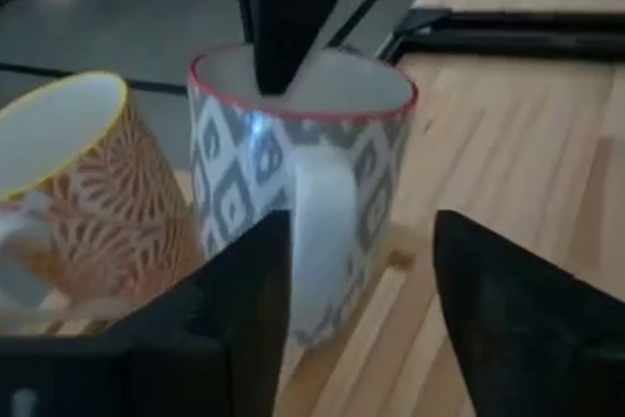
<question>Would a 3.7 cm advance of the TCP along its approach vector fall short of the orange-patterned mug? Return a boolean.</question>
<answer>true</answer>
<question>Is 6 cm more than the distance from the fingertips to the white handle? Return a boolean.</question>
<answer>true</answer>
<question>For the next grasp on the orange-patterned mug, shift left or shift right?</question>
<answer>left</answer>
